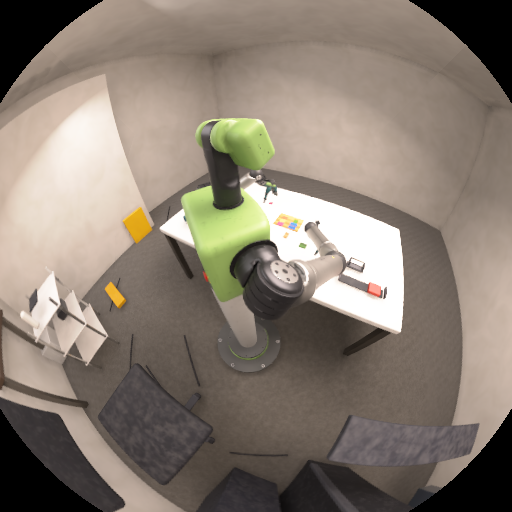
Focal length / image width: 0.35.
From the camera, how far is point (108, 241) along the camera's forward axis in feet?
6.295

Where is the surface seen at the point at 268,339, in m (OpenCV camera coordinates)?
(0.102, 0.679, 1.350)

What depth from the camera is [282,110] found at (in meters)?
2.616

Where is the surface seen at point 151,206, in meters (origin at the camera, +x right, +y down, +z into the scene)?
(-1.959, -0.928, 2.887)

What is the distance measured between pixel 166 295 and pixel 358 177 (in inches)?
145.27

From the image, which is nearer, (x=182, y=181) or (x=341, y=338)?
(x=341, y=338)

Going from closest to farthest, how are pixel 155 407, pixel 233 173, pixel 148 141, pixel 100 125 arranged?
pixel 233 173 < pixel 155 407 < pixel 100 125 < pixel 148 141

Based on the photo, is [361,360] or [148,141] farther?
[148,141]

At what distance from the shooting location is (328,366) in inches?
48.54

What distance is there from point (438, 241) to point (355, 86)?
311.7 centimetres

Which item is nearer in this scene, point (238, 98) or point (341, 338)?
point (341, 338)

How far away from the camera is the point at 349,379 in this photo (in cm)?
112.5

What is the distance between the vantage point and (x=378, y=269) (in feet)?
3.278

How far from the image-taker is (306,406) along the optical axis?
1026 millimetres

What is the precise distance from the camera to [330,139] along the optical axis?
2618 millimetres

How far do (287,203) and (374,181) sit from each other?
2506 millimetres

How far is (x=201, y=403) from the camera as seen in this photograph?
106.3 centimetres

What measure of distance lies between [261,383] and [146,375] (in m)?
0.875

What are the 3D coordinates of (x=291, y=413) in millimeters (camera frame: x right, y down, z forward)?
(276, 1226, 999)

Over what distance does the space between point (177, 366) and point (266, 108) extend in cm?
424.8

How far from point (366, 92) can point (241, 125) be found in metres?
3.307

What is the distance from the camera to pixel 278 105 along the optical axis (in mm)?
2567

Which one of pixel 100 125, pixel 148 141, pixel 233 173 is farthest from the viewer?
pixel 148 141
